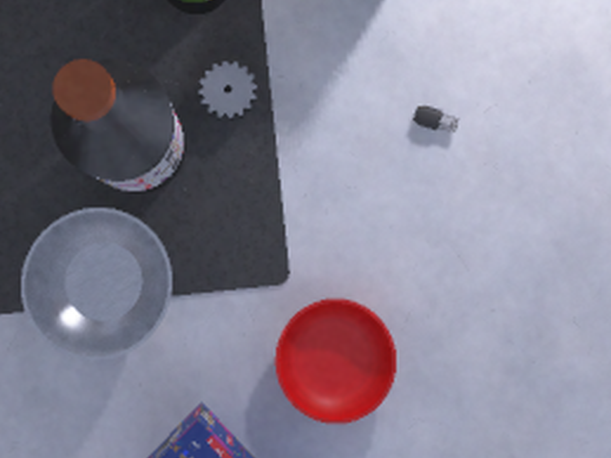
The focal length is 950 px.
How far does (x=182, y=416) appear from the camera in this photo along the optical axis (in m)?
0.78

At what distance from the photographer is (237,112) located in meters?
0.76

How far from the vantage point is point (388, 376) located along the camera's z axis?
77.1 centimetres

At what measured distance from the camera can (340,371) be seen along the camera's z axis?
2.572 feet

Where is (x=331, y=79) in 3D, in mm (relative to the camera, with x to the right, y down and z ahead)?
(22, -126, 792)

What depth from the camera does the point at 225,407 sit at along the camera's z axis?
0.78 m

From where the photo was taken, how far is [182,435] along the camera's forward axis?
0.70m

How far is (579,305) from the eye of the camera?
804 mm

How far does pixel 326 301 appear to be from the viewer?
764 mm

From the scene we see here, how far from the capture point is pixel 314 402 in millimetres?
775
